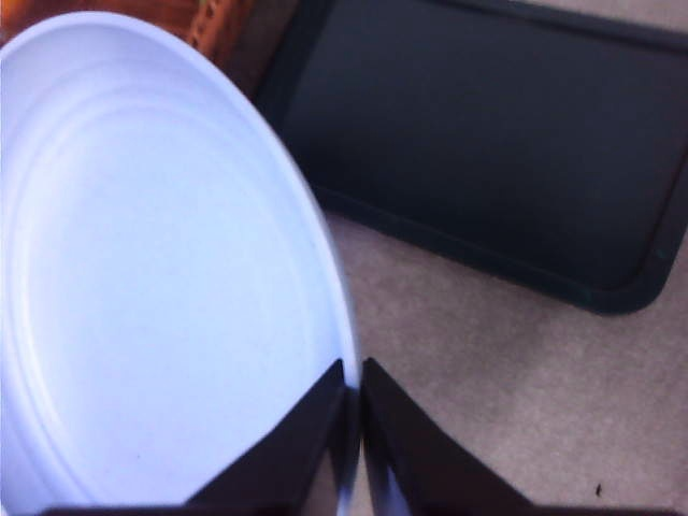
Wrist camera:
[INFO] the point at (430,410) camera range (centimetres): 26.1
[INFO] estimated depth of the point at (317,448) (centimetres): 7.9
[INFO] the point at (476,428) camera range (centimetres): 25.3
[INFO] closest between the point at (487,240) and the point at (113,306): point at (113,306)
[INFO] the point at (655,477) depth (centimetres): 22.8
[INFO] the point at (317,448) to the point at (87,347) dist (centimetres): 15.7
